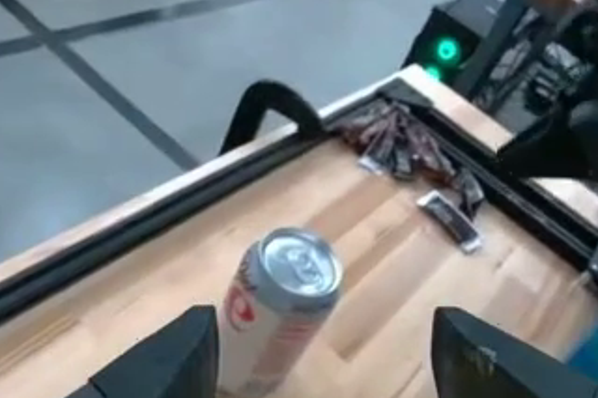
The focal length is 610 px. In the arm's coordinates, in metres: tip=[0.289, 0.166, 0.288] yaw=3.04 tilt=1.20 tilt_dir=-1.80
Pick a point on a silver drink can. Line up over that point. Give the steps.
Silver drink can: at (281, 307)
Spot straight below the gripper: below the picture
Gap right in the picture: about 0.051 m
Gap up in the picture: about 0.167 m
Picture right, in the arm's axes = (cos(yaw), sin(yaw)) = (cos(3.04), sin(3.04)) = (-0.995, 0.101)
Picture up, in the arm's axes = (-sin(yaw), cos(yaw)) = (-0.101, -0.995)
Move = gap right * picture right + gap up * picture up = 0.051 * (-0.995, 0.101) + 0.167 * (-0.101, -0.995) = (-0.068, -0.161) m
Goal = tip + move = (0.289, 0.166) + (-0.068, -0.161) = (0.221, 0.005) m
Distance to move = sqrt((-0.068)^2 + (-0.161)^2) = 0.175 m
Lined up before the move (within 0.02 m)? 0.175 >= 0.02, so no
